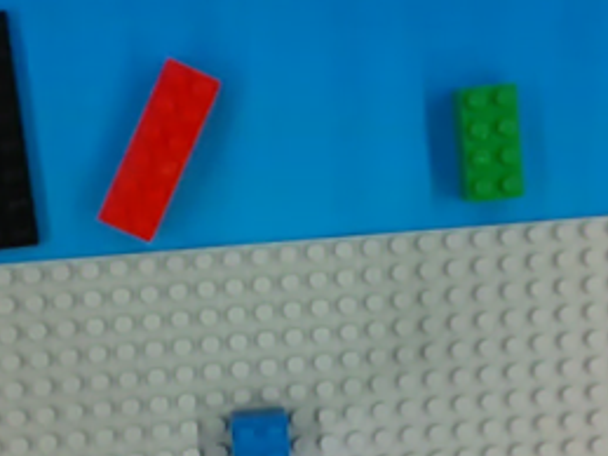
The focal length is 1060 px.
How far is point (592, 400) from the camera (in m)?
0.312
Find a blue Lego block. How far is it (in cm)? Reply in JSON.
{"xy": [261, 424], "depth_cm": 29.9}
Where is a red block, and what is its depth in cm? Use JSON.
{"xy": [184, 95], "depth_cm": 28.6}
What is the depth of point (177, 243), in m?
0.299
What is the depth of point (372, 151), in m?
0.301
